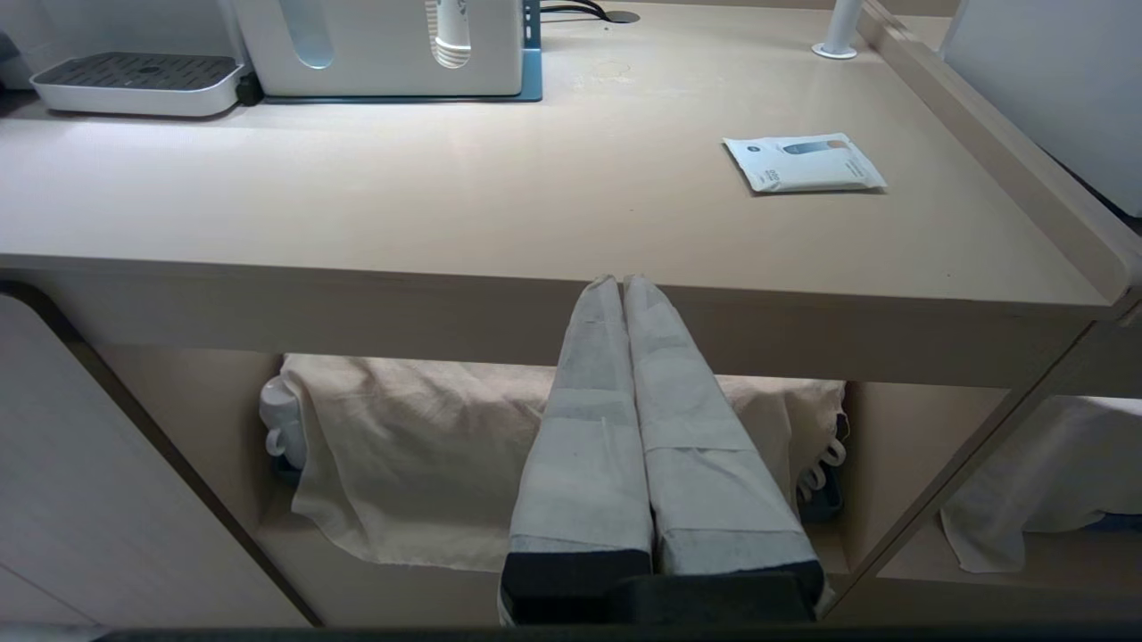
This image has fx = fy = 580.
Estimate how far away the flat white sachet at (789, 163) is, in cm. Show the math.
Real span ~ 12.3 cm
Opposite edges: (737, 165), (870, 161)
Span in pixels = sqrt((870 - 737)**2 + (165 - 161)**2) = 133 px
Depth = focal length * real span / span in pixels = 580 * 12.3 / 133 = 53.6 cm
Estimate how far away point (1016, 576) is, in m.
0.773
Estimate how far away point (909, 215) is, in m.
0.485
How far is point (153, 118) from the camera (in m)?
0.588
